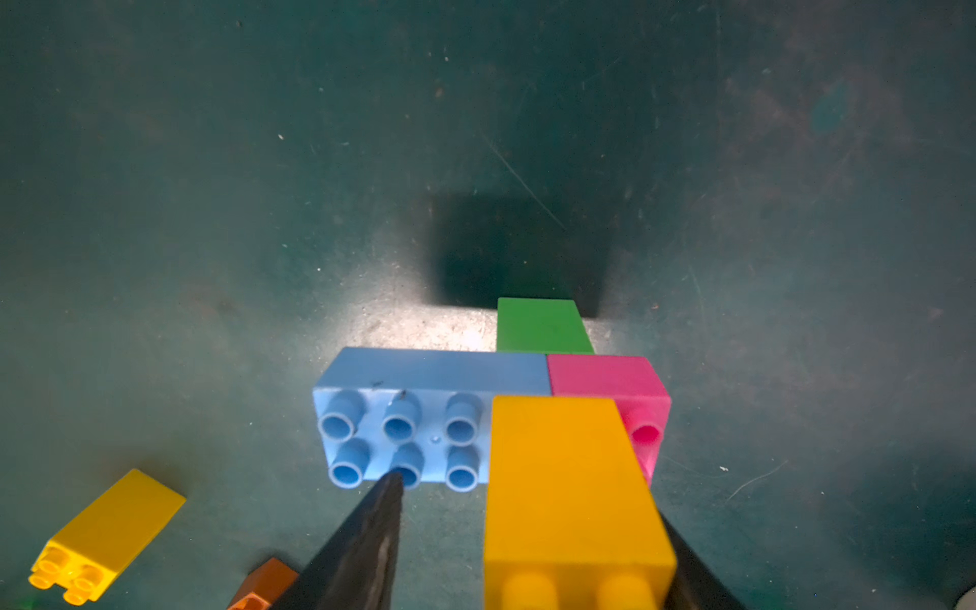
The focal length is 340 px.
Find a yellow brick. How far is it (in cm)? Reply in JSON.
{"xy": [577, 547], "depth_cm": 5.5}
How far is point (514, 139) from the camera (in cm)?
12.4
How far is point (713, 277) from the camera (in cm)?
13.8
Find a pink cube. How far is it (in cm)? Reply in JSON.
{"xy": [621, 377], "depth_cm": 9.1}
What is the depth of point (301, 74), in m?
0.12
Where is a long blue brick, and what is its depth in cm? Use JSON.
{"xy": [401, 403], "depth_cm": 8.6}
